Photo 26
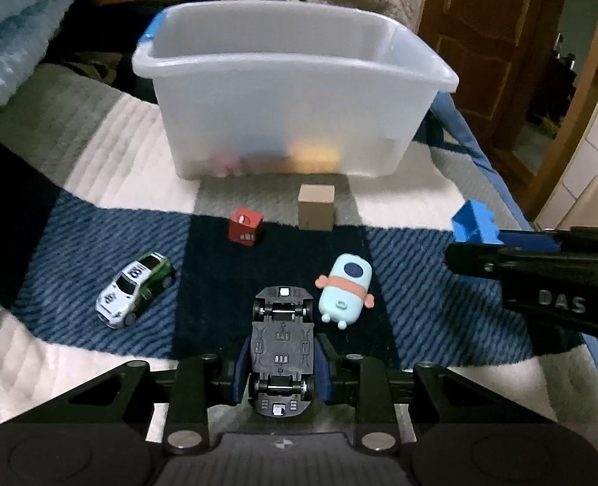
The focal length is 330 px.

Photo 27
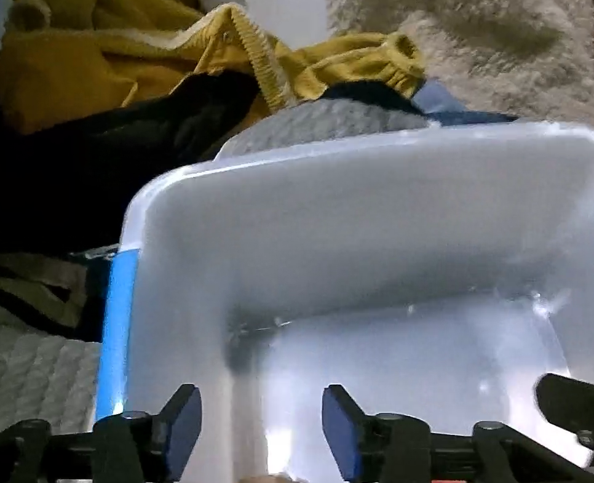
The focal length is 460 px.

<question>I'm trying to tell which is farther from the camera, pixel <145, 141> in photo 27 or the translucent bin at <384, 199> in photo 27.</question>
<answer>pixel <145, 141> in photo 27</answer>
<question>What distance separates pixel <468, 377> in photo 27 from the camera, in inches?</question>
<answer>11.1 inches</answer>
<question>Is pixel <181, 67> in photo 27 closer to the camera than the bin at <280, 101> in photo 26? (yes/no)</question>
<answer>no</answer>
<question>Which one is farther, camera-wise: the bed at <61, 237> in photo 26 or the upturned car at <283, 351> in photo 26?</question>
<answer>the bed</answer>
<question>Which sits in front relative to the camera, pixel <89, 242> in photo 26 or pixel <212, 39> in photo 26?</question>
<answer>pixel <89, 242> in photo 26</answer>
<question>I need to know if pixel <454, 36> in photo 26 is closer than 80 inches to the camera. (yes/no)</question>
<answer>yes</answer>
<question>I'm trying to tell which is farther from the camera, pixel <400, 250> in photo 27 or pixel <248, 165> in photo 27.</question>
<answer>pixel <400, 250> in photo 27</answer>
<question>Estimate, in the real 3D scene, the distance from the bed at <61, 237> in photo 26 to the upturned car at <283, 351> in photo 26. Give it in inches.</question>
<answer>8.3 inches</answer>
